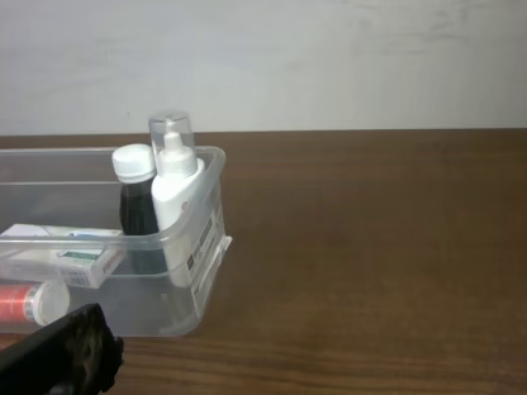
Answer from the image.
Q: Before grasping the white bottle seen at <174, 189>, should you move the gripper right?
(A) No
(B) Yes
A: (A) No
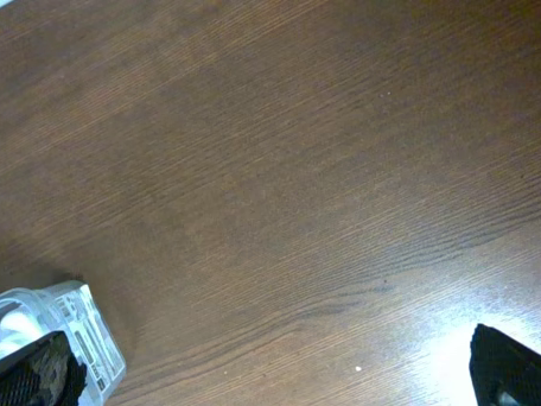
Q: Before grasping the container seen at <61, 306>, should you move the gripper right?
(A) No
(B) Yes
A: (A) No
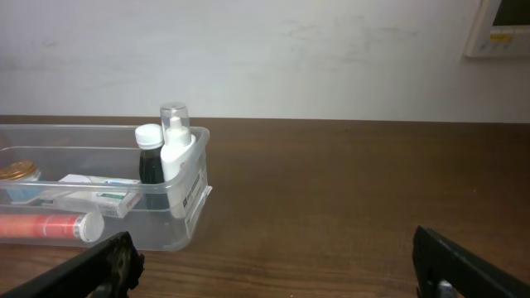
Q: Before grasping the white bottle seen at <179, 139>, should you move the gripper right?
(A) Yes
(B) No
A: (B) No
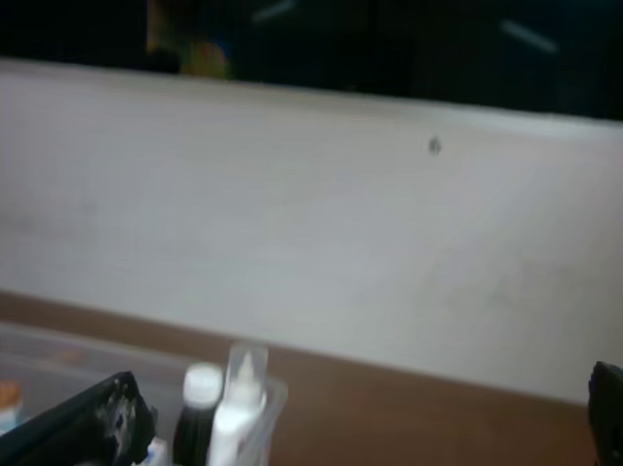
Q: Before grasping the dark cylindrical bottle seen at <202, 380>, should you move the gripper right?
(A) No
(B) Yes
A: (A) No
